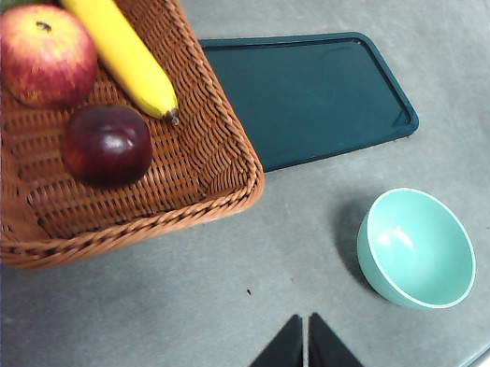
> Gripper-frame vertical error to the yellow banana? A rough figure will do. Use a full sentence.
In the gripper's frame, the yellow banana sits relative to its pointing line, up or down, at 79 millimetres up.
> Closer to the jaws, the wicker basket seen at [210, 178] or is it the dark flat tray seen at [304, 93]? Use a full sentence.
Of the wicker basket and the dark flat tray, the one the claw is nearest to is the wicker basket.
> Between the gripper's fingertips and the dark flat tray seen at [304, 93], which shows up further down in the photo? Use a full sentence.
In the photo, the gripper's fingertips appear further down.
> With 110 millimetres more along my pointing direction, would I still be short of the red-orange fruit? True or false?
true
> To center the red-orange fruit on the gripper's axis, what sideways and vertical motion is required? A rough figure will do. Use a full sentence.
To face the red-orange fruit head-on, the hand should translate 184 millimetres to the left and 78 millimetres up.
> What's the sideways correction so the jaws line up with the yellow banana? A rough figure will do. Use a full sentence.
With respect to the gripper tips, the lateral displacement of the yellow banana is 151 millimetres to the left.
